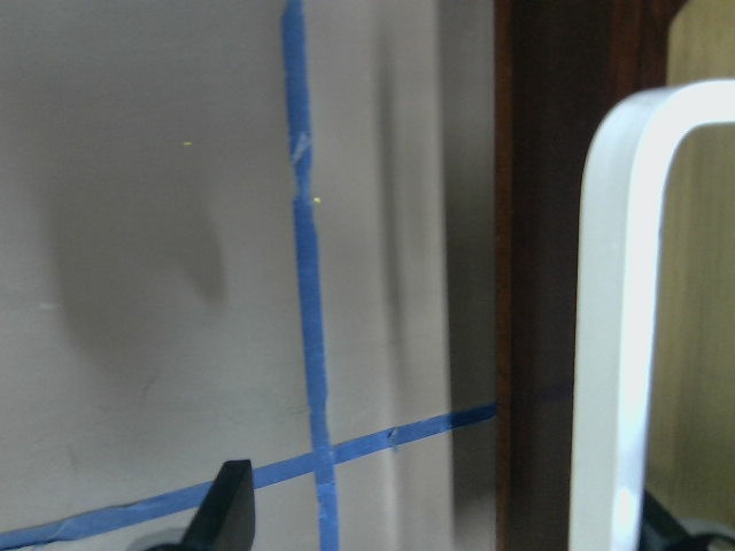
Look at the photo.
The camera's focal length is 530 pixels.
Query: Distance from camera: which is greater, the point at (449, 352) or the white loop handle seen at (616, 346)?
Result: the point at (449, 352)
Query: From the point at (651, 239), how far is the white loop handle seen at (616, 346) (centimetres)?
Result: 3.0 centimetres
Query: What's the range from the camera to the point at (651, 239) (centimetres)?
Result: 14.4 centimetres
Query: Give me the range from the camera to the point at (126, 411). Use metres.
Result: 0.211 metres
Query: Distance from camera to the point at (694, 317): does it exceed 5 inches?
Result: yep
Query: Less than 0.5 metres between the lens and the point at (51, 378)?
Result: yep
